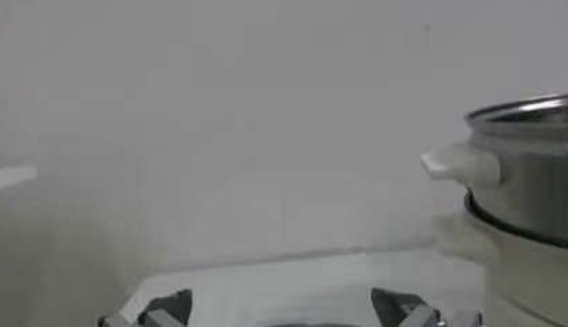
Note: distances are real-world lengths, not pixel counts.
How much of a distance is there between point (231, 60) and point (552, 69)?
0.459 meters

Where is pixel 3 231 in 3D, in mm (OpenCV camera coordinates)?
(-470, 114, 718)

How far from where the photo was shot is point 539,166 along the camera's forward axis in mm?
275

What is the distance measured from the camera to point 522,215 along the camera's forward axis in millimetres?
295

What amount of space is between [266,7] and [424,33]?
0.754ft

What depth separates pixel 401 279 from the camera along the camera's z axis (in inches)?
23.19

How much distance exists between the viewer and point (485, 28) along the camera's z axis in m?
0.659

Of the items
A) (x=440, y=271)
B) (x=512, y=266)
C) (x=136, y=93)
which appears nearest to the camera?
(x=512, y=266)

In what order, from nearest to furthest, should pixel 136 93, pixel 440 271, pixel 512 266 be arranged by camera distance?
pixel 512 266, pixel 440 271, pixel 136 93

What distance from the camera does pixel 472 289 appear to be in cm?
54.0

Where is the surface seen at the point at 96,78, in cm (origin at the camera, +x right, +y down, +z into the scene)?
(-28.8, -13.0, 68.2)

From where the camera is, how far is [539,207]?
0.918 feet

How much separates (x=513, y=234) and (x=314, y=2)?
1.538ft

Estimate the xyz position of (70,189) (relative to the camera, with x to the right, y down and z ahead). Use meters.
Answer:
(-0.346, 0.042, 0.707)

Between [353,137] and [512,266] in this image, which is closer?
[512,266]

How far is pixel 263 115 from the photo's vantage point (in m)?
0.685

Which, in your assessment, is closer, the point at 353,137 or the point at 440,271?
the point at 440,271

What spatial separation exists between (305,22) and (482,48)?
0.254m

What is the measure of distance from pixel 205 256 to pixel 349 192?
0.252 meters

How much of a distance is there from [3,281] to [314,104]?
60.1 centimetres

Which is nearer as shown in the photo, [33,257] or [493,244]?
[493,244]

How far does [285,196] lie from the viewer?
703mm

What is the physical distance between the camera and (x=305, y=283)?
61.2 centimetres
